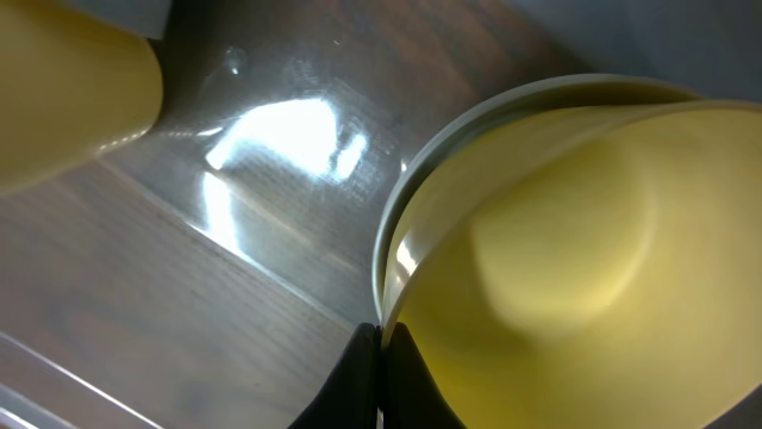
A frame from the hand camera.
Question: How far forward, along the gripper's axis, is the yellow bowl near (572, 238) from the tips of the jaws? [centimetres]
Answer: around 6.7 centimetres

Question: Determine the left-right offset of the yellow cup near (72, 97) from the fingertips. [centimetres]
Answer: 9.2 centimetres to the left

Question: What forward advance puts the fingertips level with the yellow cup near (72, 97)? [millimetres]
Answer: around 47 millimetres

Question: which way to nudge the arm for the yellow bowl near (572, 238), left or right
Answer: right

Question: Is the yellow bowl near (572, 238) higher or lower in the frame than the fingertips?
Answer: higher

